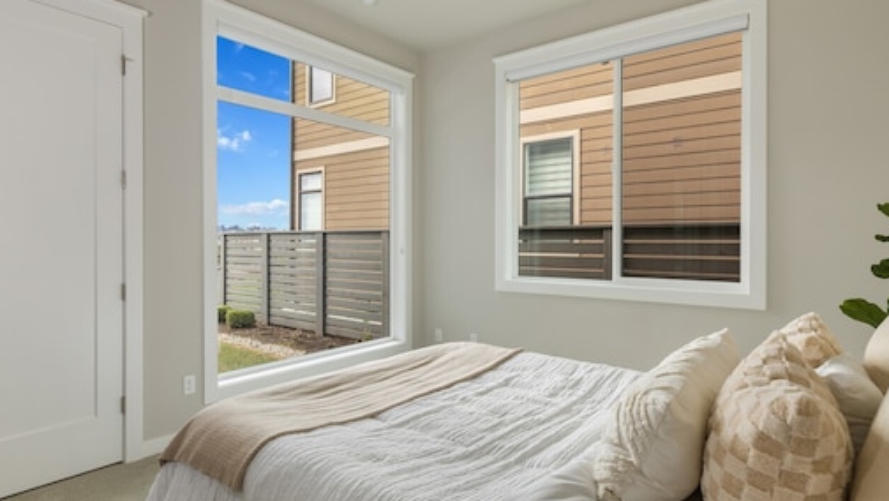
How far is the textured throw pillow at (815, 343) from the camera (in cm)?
164.7
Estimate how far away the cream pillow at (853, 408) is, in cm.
111.4
